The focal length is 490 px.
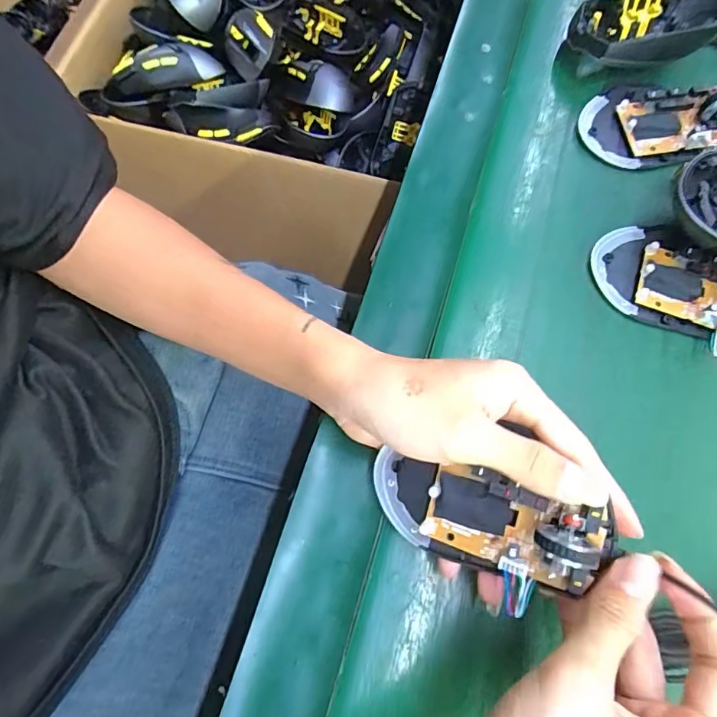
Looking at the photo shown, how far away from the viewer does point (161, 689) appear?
349mm

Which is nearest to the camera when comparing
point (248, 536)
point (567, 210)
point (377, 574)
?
point (377, 574)

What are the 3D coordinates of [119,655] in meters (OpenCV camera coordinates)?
(-0.156, 0.195, 0.337)

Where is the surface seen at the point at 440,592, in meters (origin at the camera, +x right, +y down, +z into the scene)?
(0.044, 0.125, 0.268)

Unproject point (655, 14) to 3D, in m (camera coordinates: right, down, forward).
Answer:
(0.224, -0.260, 0.358)

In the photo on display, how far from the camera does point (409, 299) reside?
12.34 inches

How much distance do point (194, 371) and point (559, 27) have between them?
382 millimetres

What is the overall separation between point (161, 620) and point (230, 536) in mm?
67

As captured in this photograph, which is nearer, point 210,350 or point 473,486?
point 473,486

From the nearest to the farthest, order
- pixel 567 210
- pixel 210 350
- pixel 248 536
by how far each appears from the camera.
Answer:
1. pixel 210 350
2. pixel 567 210
3. pixel 248 536

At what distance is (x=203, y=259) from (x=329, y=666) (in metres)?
0.23

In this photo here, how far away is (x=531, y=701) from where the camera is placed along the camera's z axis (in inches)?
7.17

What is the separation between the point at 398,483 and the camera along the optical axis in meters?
0.26

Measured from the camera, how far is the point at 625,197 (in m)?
0.33

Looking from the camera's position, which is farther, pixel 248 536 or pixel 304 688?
pixel 248 536

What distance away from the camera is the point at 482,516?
9.43 inches

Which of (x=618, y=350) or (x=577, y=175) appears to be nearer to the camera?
(x=618, y=350)

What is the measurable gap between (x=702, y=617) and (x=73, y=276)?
1.217 feet

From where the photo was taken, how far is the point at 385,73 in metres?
0.58

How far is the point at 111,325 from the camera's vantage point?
0.33 m

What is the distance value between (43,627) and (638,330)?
1.300 feet

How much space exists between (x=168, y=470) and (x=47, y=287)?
0.14 m

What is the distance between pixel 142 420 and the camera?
12.06 inches
